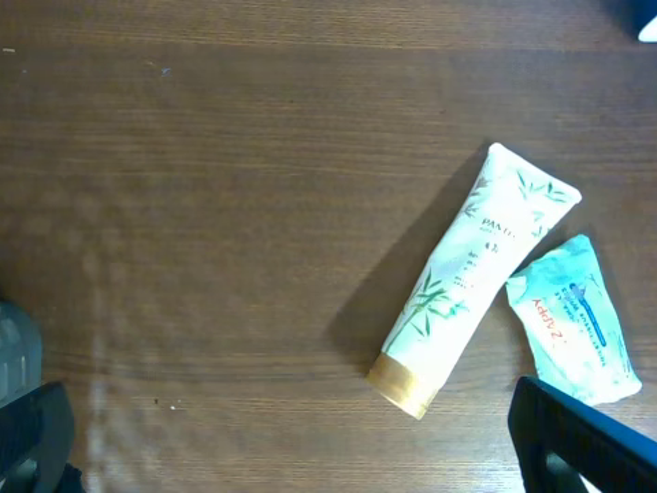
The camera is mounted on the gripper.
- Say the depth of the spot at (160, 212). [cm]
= 34
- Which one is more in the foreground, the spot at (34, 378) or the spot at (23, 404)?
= spot at (23, 404)
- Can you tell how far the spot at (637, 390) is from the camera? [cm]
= 35
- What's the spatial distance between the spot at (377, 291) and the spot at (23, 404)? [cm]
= 30
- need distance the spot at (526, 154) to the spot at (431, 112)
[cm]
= 8
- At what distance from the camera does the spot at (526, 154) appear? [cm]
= 37
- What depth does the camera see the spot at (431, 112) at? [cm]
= 37
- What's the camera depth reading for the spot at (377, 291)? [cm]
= 36
